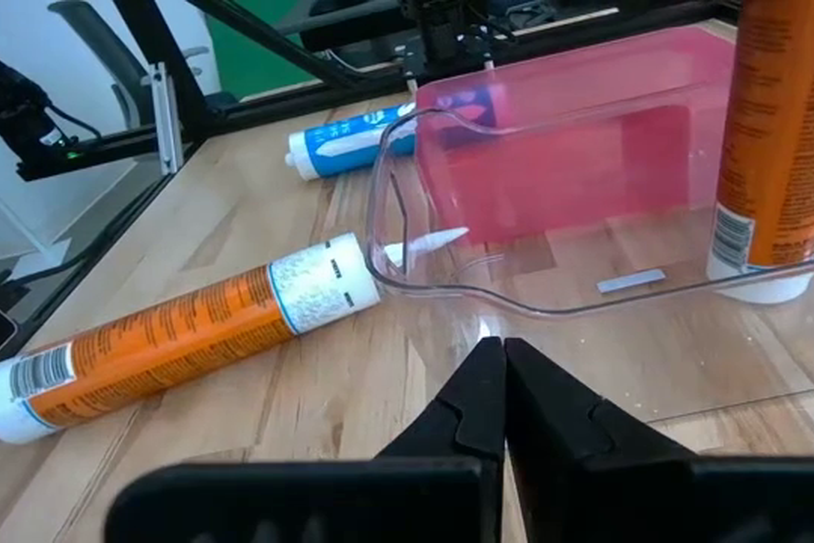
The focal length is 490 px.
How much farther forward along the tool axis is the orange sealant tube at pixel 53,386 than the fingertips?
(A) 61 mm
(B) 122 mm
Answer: (B)
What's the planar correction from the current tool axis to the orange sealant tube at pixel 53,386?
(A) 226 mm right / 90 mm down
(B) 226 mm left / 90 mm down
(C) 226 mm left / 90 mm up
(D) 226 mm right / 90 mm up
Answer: (B)
